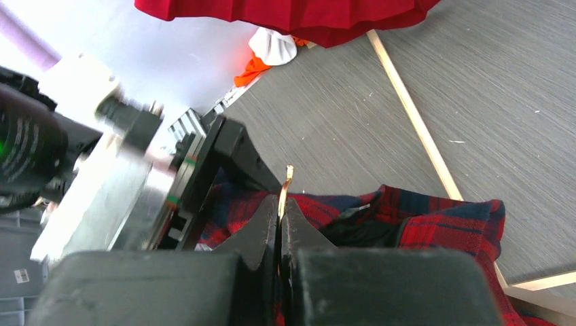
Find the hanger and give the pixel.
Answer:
[288, 178]

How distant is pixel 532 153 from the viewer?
454mm

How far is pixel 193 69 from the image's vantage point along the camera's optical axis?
28.74 inches

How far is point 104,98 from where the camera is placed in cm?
10.5

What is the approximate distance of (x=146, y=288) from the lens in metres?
0.031

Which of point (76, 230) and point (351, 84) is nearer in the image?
point (76, 230)

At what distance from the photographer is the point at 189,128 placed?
0.798m

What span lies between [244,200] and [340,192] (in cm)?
38.7

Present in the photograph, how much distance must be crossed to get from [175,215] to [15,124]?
0.276 feet

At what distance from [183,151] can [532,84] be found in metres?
0.581

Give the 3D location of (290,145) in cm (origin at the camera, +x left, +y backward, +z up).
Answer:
(-1.3, -65.0, 4.8)

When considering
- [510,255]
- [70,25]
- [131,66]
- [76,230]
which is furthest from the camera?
[131,66]

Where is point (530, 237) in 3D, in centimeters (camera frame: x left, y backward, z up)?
(-36.1, -42.5, -10.4)

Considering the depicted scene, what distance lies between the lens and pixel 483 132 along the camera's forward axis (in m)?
0.493

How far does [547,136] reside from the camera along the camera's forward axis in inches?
17.83

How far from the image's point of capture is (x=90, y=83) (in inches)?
4.10

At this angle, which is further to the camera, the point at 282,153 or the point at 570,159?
the point at 282,153

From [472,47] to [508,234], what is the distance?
1.124 feet
